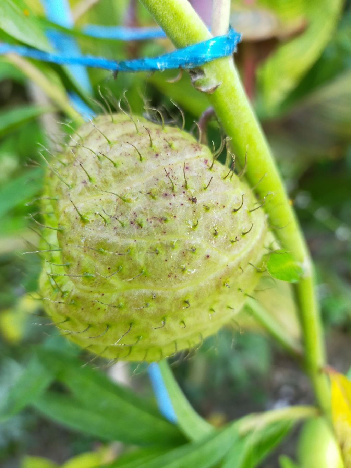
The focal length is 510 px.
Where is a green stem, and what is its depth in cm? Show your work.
Position in the image: (275, 328)
Edge pixels: (247, 298), (302, 357)
Span in pixels = √((302 - 247)² + (357 - 298)²) = 81 px
Real span ≈ 2.3 cm
Depth = focal length × real span / span in pixels = 510 × 2.3 / 81 = 14.5 cm
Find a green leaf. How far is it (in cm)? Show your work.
Position in the image: (102, 406)
Edge pixels: (40, 360), (180, 442)
Span in pixels = √((180 - 40)² + (442 - 360)²) = 162 px
Real span ≈ 5.0 cm
Depth = focal length × real span / span in pixels = 510 × 5.0 / 162 = 15.7 cm
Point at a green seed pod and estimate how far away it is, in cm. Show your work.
Position in the image: (145, 240)
Edge pixels: (126, 116), (164, 356)
Span in pixels = √((164 - 126)² + (356 - 116)²) = 243 px
Real span ≈ 5.0 cm
Depth = focal length × real span / span in pixels = 510 × 5.0 / 243 = 10.5 cm
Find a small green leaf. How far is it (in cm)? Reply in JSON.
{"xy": [283, 266], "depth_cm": 10.5}
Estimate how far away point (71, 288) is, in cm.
10.5
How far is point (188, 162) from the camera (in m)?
0.104
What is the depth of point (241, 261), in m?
0.106
